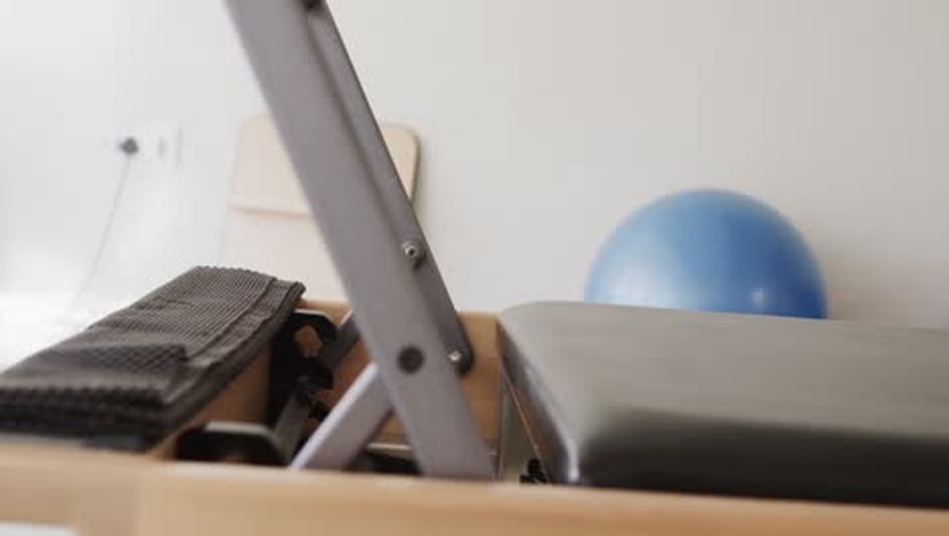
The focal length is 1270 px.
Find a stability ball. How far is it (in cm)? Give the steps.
Location: (708, 258)
Opposite edges: (601, 252), (818, 269)
Size in pixels = √((818 − 601)² + (269 − 252)²) = 218 px
Real size ≈ 59.0 cm
Distance = focal length × real size / size in pixels = 1270 × 59.0 / 218 = 343.7 cm
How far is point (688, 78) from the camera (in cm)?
411.4
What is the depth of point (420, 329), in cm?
184.5
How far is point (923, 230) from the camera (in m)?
4.23
